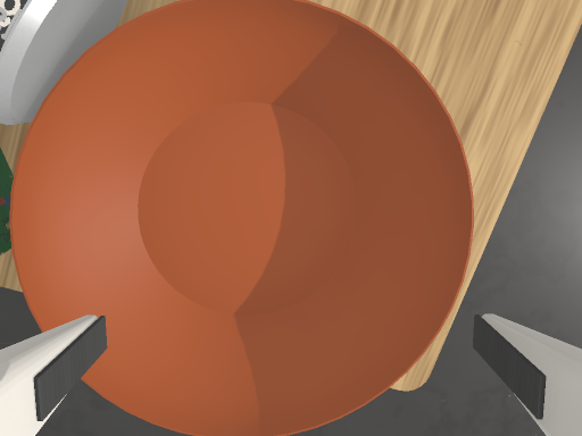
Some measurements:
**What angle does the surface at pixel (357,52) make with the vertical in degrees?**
33

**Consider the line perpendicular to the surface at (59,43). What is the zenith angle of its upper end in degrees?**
90

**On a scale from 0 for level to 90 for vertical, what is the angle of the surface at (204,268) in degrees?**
0

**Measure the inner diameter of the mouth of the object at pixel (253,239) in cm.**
19

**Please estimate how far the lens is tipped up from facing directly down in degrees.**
15

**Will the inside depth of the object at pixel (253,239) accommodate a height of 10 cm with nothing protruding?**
No

